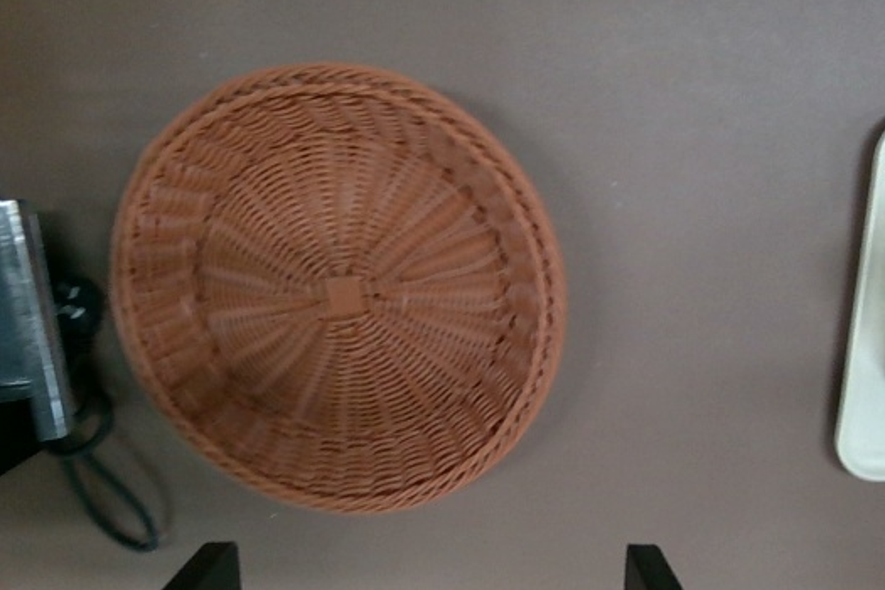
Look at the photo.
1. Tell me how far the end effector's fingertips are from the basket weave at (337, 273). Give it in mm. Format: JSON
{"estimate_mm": 317}
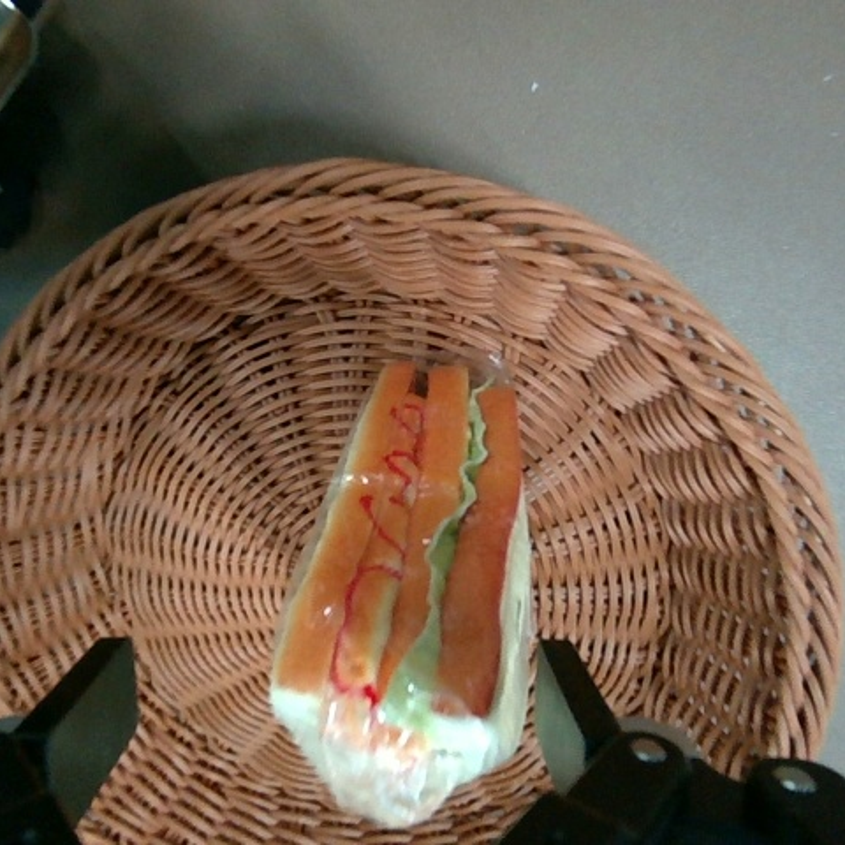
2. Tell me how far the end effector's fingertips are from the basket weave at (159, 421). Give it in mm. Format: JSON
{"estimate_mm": 135}
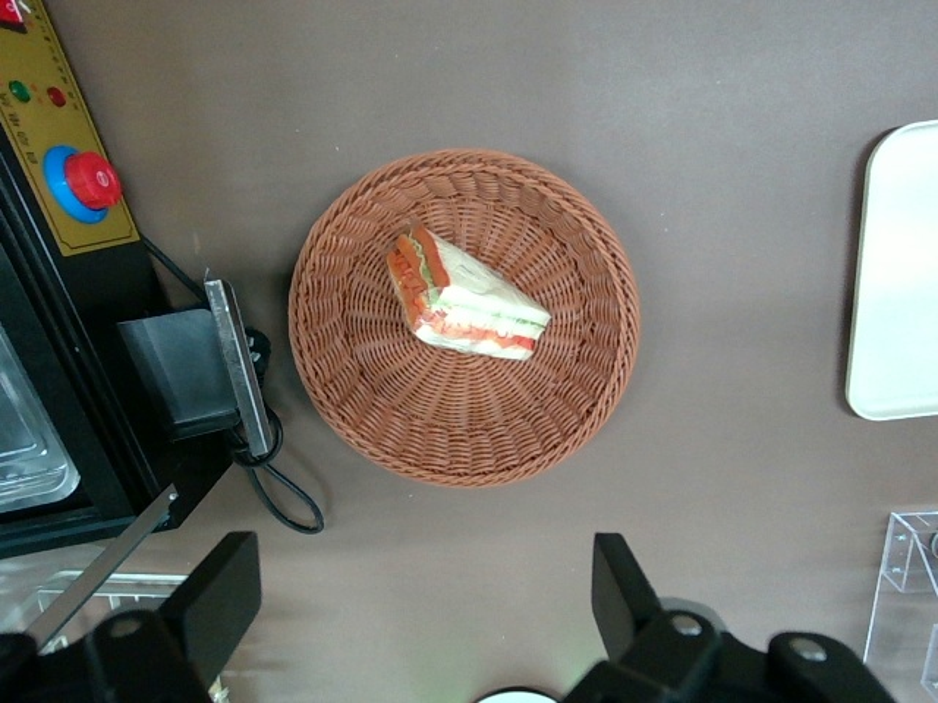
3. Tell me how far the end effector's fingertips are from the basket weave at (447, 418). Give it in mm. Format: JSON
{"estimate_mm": 383}
